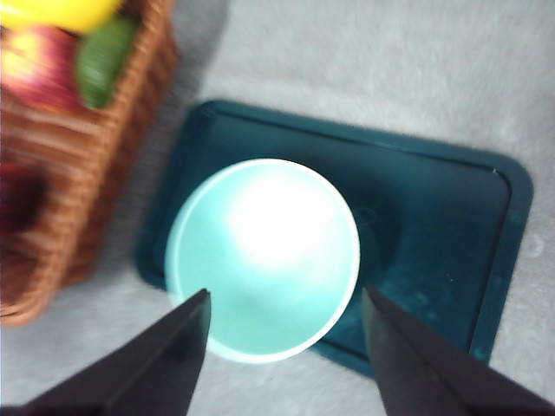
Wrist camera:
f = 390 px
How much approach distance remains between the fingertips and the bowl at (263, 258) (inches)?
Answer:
roughly 6.2 inches
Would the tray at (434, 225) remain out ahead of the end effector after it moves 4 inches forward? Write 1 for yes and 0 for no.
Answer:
1
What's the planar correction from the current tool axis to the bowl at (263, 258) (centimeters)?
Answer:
left: 1.7 centimeters, down: 7.2 centimeters
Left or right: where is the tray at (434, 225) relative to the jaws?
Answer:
right
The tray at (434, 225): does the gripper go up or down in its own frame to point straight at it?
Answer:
down
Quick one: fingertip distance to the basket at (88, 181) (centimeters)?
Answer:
roughly 22.0 centimeters
